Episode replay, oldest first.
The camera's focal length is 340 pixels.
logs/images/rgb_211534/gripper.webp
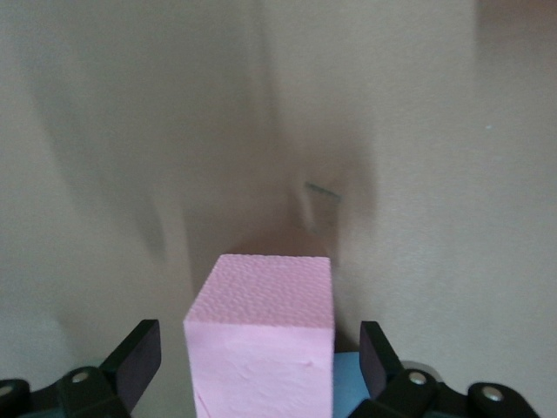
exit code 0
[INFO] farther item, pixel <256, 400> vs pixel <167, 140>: pixel <167, 140>
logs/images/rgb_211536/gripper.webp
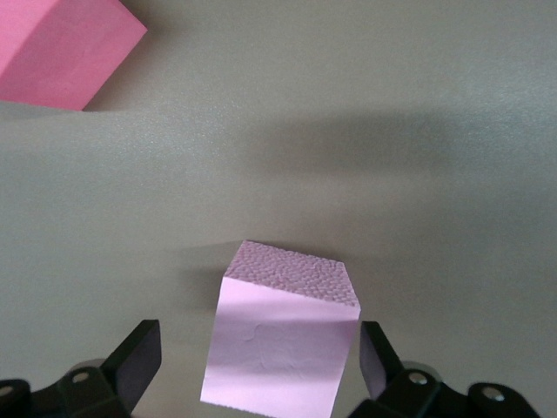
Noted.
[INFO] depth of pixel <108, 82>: 7 in
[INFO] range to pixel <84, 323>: 8 in
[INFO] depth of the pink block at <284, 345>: 6 in
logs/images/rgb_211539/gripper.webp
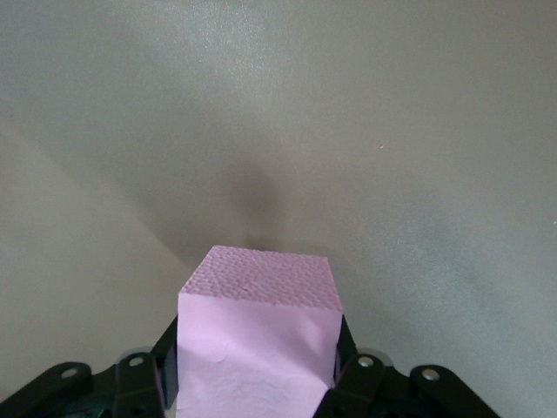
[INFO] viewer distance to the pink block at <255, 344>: 5 in
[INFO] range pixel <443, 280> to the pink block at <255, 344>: 7 in
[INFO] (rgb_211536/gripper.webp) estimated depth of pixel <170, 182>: 8 in
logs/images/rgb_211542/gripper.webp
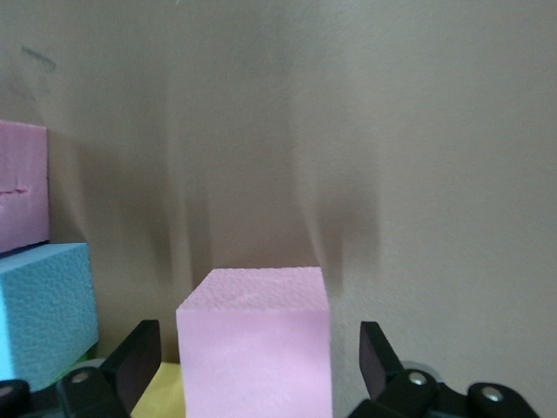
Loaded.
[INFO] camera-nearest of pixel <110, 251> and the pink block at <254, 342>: the pink block at <254, 342>
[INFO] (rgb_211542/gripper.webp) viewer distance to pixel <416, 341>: 7 in
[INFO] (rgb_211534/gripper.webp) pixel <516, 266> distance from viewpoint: 7 in
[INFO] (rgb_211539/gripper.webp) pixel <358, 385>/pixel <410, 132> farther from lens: pixel <410, 132>
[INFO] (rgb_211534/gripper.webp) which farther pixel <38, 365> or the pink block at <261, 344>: pixel <38, 365>
